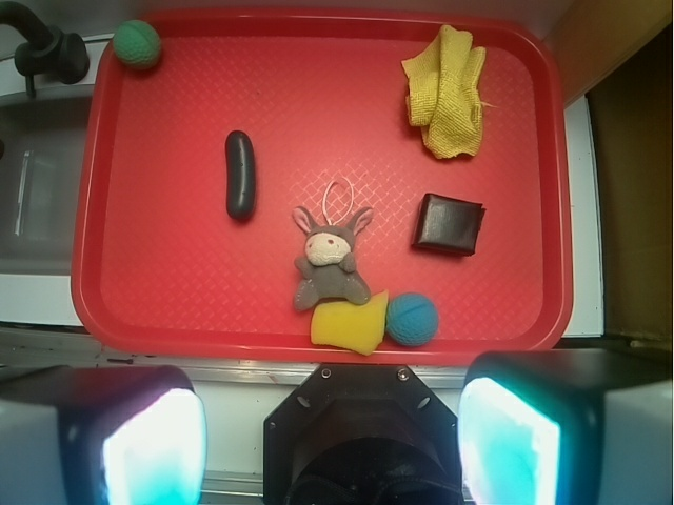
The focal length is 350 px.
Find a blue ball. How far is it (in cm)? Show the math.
Position in the image: (412, 320)
Endpoints: (412, 293), (412, 346)
Span in pixels = 346 - 293 = 53 px
Physical span ≈ 4.2 cm
Distance = focal length * physical span / span in pixels = 350 * 4.2 / 53 = 27.7 cm
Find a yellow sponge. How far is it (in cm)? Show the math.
Position in the image: (350, 322)
Endpoints: (312, 316), (384, 324)
Span in pixels = sqrt((384 - 312)^2 + (324 - 316)^2) = 72 px
Physical span ≈ 5.6 cm
Distance = focal length * physical span / span in pixels = 350 * 5.6 / 72 = 27.2 cm
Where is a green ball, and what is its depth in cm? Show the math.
Position in the image: (138, 43)
Endpoints: (113, 44), (160, 44)
Span in pixels = 160 - 113 = 47 px
Physical span ≈ 4.2 cm
Distance = focal length * physical span / span in pixels = 350 * 4.2 / 47 = 31.3 cm
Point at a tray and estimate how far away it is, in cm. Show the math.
Position in the image: (315, 95)
Endpoints: (81, 177), (567, 196)
Span in pixels = sqrt((567 - 81)^2 + (196 - 177)^2) = 486 px
Physical span ≈ 42.1 cm
Distance = focal length * physical span / span in pixels = 350 * 42.1 / 486 = 30.3 cm
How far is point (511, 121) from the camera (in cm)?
30.4
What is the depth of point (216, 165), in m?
0.306
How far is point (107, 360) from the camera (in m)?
0.296
